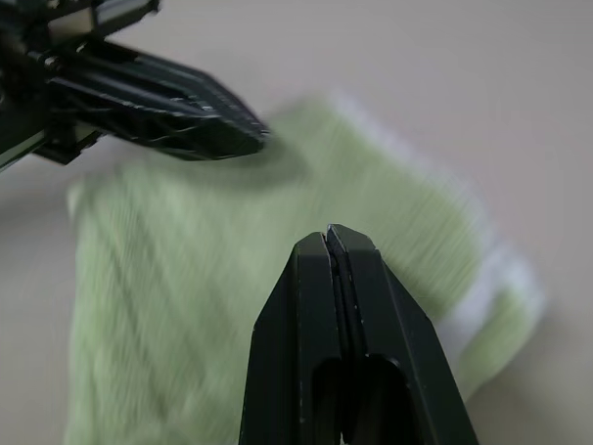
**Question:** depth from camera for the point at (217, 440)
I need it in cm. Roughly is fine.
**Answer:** 9 centimetres

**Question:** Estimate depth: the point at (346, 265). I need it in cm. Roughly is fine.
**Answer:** 7 centimetres

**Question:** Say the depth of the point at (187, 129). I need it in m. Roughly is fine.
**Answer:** 0.14 metres

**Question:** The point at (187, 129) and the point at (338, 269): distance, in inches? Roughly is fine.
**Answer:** 4 inches

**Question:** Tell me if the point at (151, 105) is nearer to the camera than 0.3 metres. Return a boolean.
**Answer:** true

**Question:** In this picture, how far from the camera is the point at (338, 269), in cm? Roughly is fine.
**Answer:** 8 centimetres

